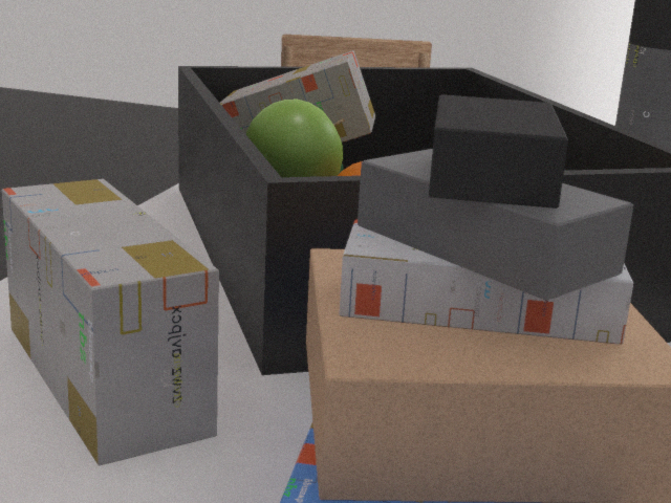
Say whether the box @ [497, 231] is located less than 0.47m from the camera that shot this. -> yes
How far back from the lens is the point at [380, 63]? -> around 2.650m
what depth is the point at [460, 287] at -> around 0.384m
